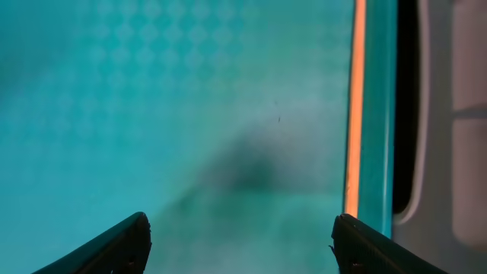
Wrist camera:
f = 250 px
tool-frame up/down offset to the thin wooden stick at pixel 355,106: up by 2.3 centimeters
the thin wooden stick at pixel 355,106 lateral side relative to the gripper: right
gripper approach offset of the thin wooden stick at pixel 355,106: 7.8 centimeters
